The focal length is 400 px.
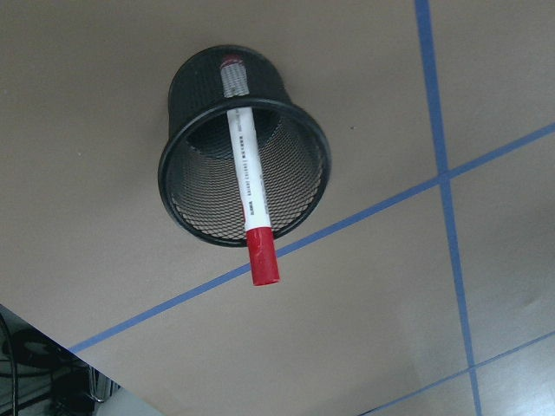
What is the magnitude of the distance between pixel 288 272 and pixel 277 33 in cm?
23.7

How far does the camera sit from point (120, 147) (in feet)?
1.00

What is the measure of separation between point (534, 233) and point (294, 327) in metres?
0.30

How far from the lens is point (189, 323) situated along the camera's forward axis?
436 mm

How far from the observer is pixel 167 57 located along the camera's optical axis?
0.899 feet

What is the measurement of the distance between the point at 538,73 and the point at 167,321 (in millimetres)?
420

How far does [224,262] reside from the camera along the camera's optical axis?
1.295 ft

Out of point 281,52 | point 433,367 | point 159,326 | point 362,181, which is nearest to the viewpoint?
point 281,52

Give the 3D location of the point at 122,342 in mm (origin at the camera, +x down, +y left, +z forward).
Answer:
(143, 167, 433)

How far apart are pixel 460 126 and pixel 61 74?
12.54 inches

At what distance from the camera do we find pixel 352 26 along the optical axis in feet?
0.94

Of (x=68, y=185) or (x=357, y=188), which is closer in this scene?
(x=68, y=185)

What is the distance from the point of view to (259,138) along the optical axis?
12.27 inches

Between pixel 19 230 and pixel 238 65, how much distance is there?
0.23m

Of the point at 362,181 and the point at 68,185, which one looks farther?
the point at 362,181

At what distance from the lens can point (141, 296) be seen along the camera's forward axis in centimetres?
40.0

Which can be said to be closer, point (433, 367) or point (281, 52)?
point (281, 52)

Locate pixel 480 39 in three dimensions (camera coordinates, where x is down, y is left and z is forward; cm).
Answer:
(-13.2, -15.7, 31.1)

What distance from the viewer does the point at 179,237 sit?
367 mm

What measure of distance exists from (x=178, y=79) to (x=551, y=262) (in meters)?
0.50

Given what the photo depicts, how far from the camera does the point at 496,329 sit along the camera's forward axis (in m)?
0.57

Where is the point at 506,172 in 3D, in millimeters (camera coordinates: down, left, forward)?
(-37, -228, 399)

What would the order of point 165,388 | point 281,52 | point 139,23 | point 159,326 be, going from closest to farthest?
point 139,23 → point 281,52 → point 159,326 → point 165,388
